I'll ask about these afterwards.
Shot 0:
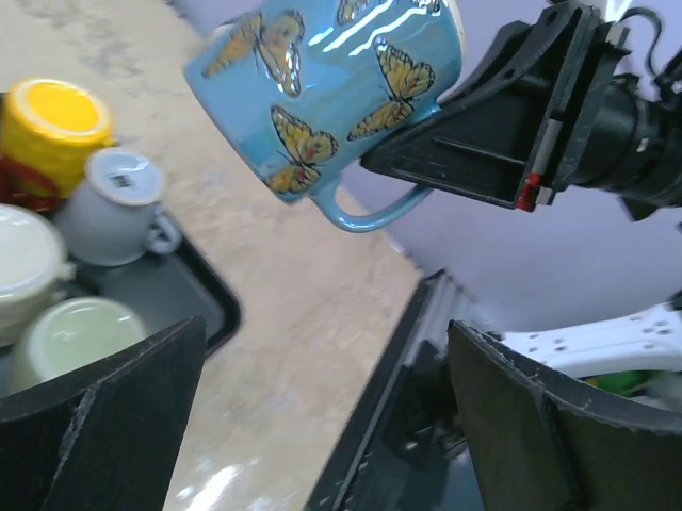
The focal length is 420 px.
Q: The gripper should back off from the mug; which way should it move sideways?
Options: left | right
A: right
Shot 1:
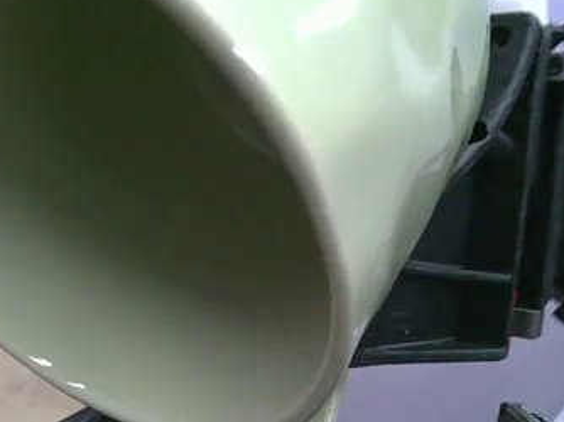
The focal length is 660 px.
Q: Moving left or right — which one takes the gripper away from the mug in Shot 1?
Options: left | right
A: right
